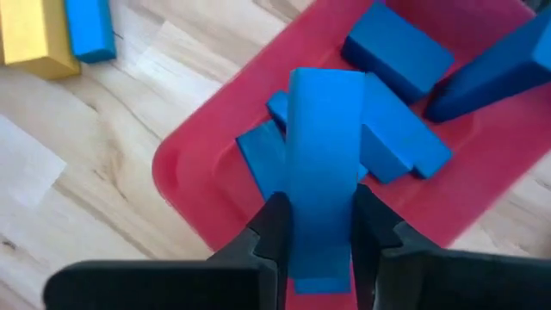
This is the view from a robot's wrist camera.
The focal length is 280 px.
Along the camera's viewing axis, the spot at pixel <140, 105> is 8.2 inches out.
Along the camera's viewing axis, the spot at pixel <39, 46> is 7.3 inches out.
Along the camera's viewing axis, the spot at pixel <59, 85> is 8.4 inches out.
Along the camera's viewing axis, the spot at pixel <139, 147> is 8.1 inches out.
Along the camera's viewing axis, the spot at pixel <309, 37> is 6.3 inches out.
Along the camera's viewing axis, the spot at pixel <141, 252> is 7.8 inches out.
